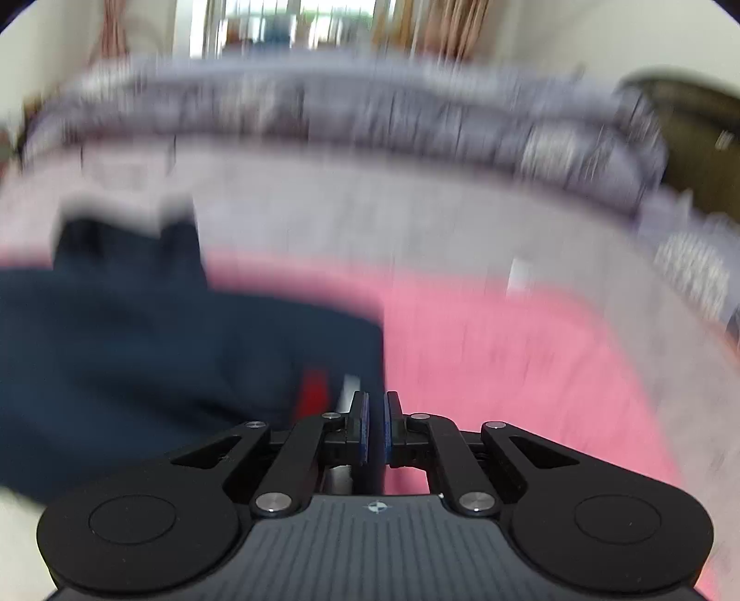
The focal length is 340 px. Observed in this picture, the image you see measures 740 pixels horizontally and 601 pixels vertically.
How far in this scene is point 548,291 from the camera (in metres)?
0.377

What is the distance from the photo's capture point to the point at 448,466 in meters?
0.068

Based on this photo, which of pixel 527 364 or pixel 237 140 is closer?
pixel 527 364

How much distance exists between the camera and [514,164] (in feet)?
2.128

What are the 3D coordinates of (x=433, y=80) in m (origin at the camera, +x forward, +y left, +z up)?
(0.617, -0.121, 0.516)

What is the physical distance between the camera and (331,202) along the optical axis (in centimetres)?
49.6

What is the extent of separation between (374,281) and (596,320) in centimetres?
25.8

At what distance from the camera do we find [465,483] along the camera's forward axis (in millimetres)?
61

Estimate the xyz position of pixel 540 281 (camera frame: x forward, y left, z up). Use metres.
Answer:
(0.394, -0.203, 0.045)

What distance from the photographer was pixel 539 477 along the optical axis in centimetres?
6.0

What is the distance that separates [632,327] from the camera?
0.344 m

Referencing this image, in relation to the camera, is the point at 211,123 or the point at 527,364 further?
the point at 211,123

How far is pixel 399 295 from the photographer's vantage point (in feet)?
1.065

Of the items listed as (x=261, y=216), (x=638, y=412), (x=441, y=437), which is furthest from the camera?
(x=261, y=216)

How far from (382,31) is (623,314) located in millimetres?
2167

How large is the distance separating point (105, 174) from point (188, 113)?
22.6cm

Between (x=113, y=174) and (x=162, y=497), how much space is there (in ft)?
2.543
